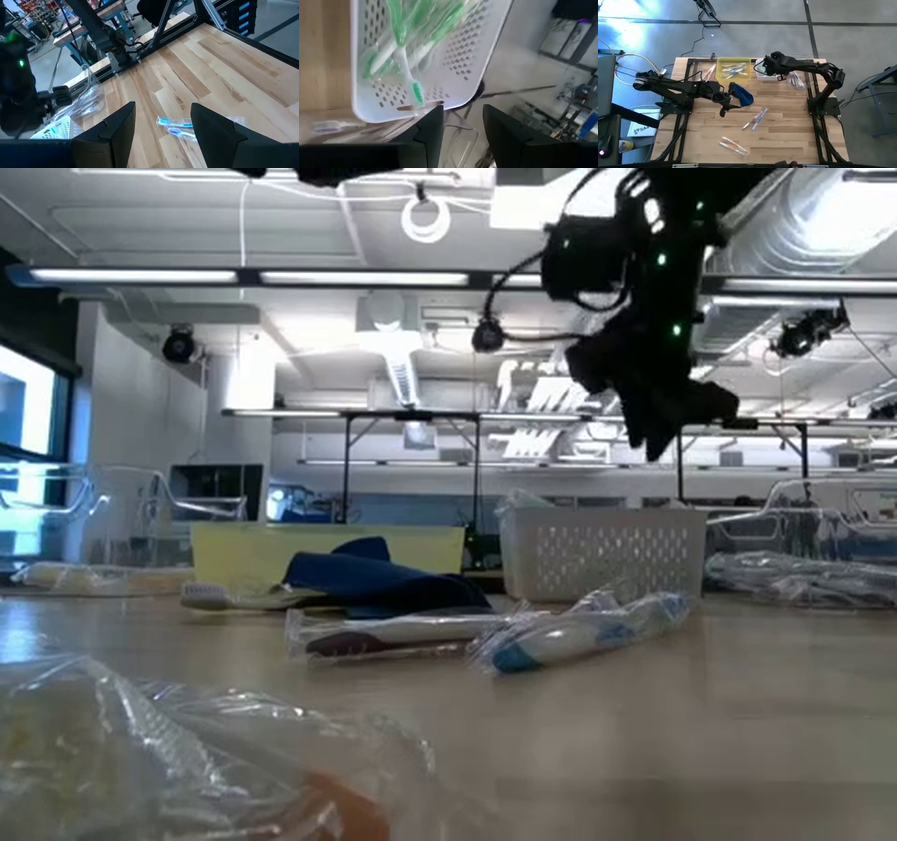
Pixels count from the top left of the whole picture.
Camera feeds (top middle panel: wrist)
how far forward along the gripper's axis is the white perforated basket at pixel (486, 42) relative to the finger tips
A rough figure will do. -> 10 centimeters
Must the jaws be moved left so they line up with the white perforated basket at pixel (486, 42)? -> No
